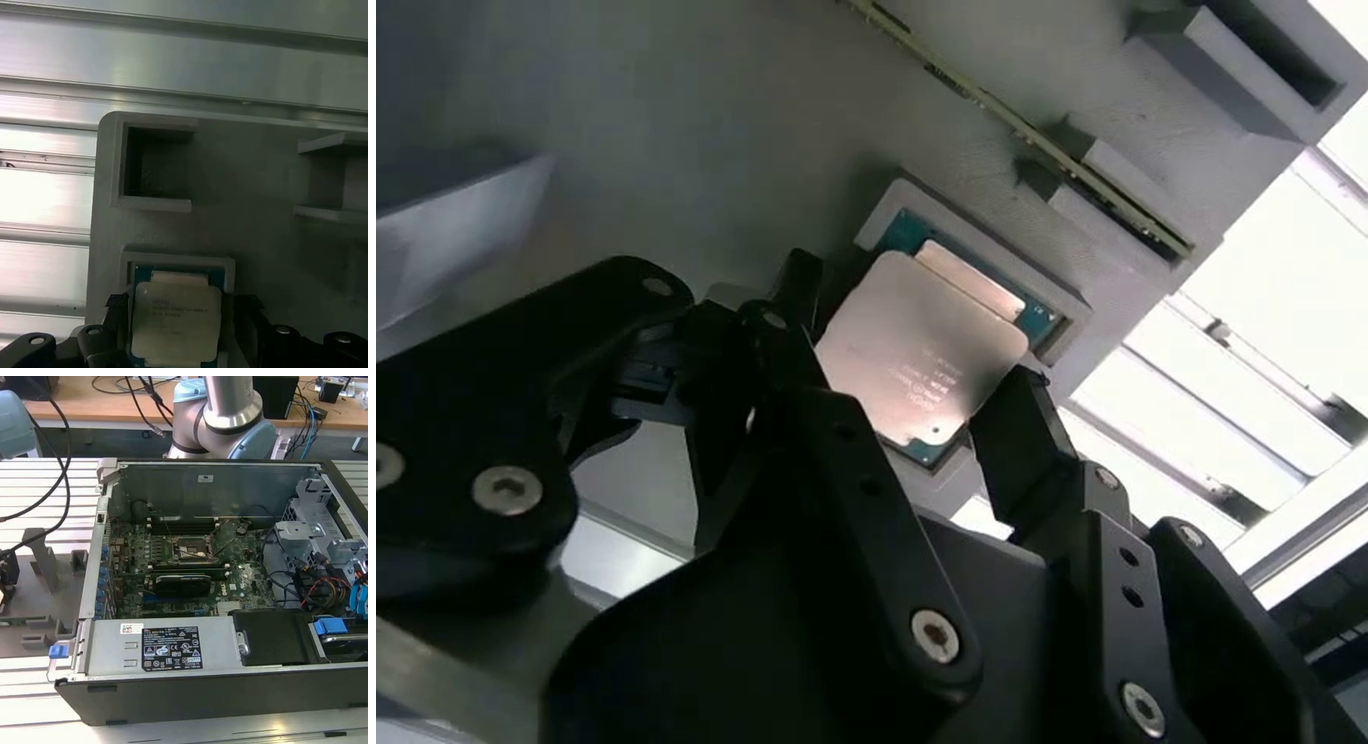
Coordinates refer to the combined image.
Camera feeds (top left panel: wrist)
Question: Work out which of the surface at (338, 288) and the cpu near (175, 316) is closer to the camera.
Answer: the cpu near (175, 316)

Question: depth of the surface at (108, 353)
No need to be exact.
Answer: approx. 0.09m

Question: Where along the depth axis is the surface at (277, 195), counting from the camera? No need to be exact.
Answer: approx. 0.17m

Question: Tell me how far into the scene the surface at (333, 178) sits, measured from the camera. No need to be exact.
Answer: approx. 0.17m

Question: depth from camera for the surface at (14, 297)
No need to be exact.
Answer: approx. 0.16m

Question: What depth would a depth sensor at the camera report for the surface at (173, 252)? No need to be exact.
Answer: approx. 0.16m

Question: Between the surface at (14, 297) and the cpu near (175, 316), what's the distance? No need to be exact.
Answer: approx. 0.09m

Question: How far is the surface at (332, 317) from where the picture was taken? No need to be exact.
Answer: approx. 0.17m

